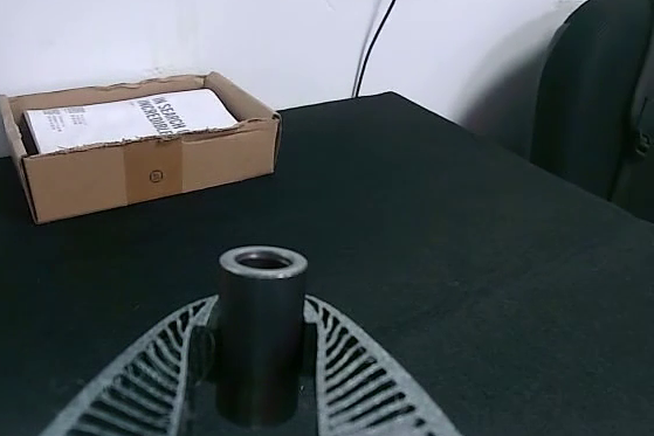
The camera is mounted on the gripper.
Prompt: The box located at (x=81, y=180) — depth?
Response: 36.2 cm

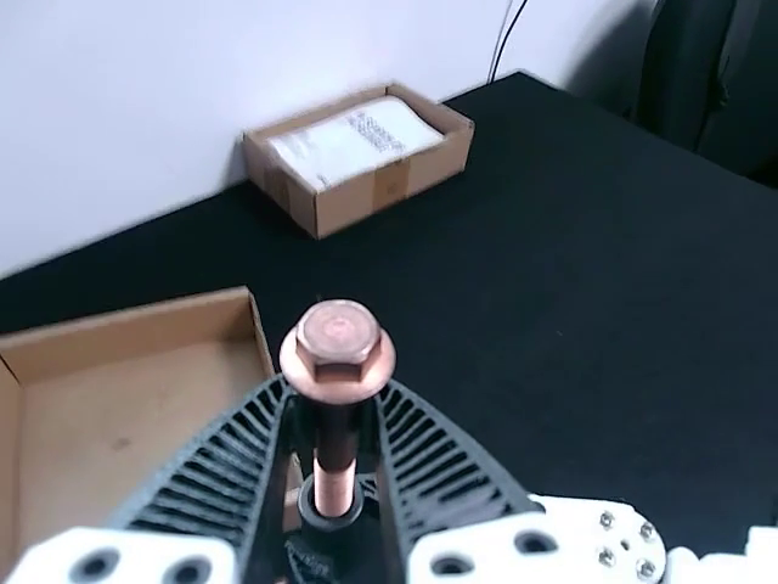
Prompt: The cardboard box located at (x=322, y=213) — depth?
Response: 44.5 cm

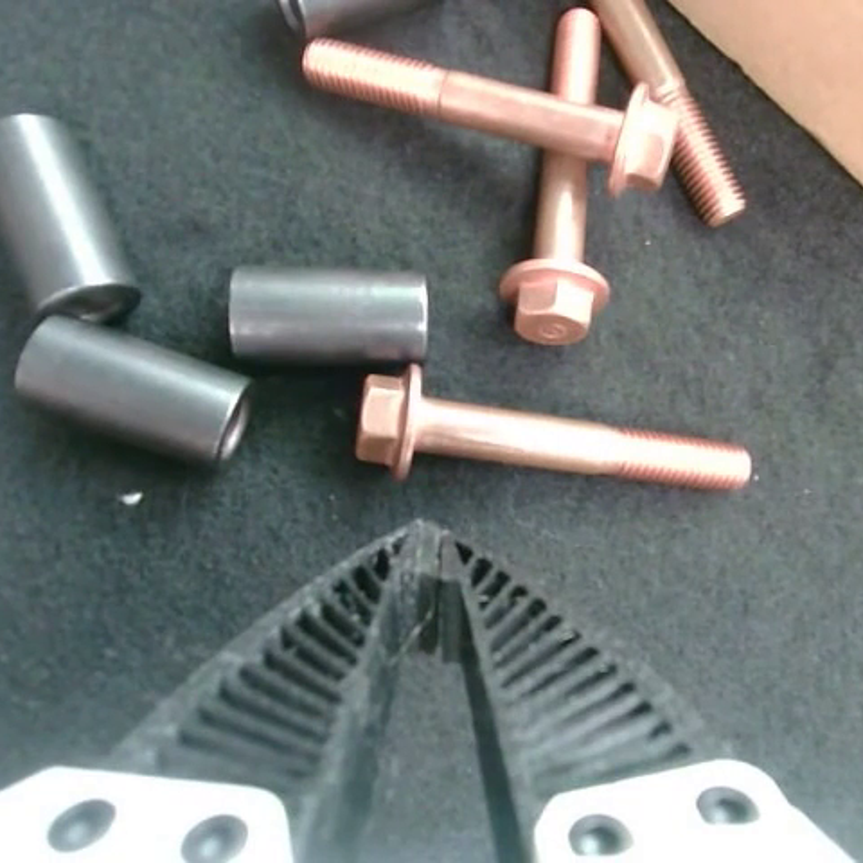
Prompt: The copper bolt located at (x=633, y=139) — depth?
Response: 15.3 cm

